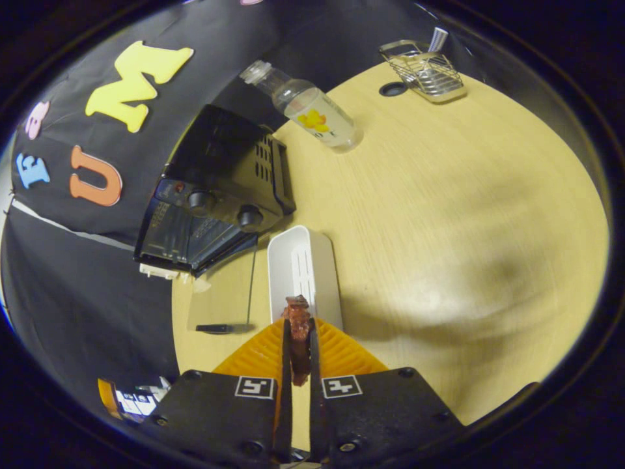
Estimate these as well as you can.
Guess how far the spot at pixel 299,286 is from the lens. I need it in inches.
Around 9.8 in.
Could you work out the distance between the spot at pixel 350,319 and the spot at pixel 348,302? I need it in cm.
Around 2.1 cm.
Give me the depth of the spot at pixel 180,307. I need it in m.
Estimated at 0.644 m.
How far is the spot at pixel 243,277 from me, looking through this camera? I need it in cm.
It's roughly 36.2 cm from the lens.
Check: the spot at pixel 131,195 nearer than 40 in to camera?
yes
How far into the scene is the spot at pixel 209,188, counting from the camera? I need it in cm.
The camera is 20.7 cm from the spot at pixel 209,188.
